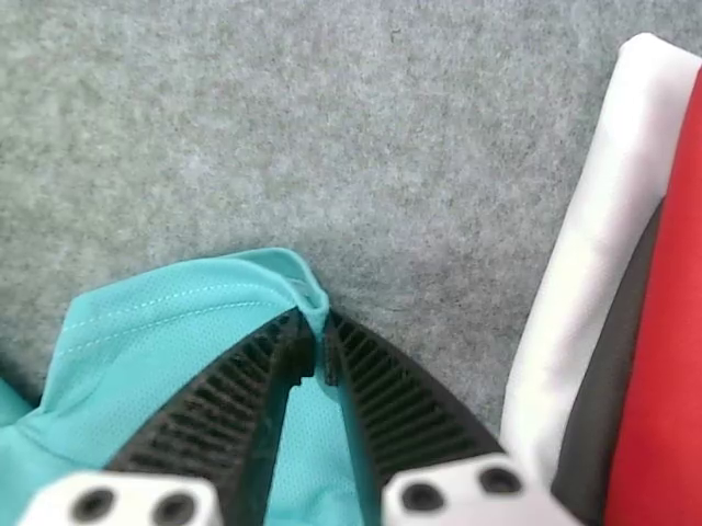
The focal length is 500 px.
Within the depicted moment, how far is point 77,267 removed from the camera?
15.7 cm

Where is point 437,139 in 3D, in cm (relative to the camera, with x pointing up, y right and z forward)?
(3.8, 3.0, 16.1)

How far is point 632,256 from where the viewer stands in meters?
0.150

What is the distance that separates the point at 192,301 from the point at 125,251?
2.9cm

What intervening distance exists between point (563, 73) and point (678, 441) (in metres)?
0.113

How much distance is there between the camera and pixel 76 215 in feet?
0.516

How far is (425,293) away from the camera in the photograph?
161mm

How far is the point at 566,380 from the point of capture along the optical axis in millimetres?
150

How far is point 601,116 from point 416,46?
0.210 ft

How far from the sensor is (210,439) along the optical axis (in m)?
0.088

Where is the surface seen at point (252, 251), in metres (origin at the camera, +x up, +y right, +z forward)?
(0.002, -0.029, 0.155)

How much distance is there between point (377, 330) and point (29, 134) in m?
0.126

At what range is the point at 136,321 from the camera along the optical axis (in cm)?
14.9

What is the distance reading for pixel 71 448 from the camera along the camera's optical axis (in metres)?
0.145

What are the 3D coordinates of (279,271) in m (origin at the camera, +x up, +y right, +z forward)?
(-0.004, -0.020, 0.152)

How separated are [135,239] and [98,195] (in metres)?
0.018

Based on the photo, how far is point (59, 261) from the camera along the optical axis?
15.7cm

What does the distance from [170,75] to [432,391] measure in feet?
0.412
